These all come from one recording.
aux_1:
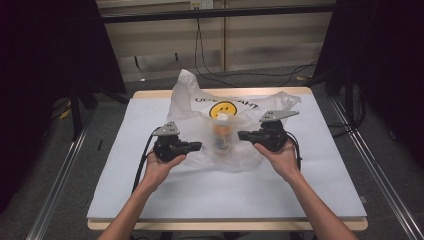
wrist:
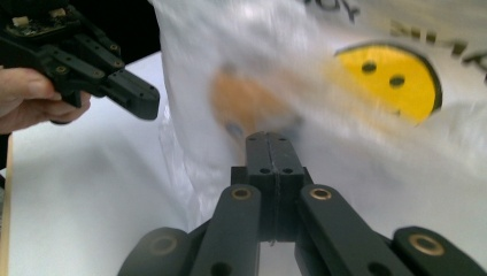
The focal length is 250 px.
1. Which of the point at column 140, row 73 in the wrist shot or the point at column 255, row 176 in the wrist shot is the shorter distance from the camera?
Closer: the point at column 255, row 176 in the wrist shot
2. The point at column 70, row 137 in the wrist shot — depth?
Depth: 33.0cm.
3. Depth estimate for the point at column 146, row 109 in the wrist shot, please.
It's about 19.0cm away.
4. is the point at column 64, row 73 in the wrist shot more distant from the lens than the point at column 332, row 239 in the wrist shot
Yes
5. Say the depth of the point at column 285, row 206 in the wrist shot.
Roughly 7.8cm from the viewpoint.
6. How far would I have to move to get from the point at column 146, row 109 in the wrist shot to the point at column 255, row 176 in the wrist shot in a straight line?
It comes to 14.0cm.
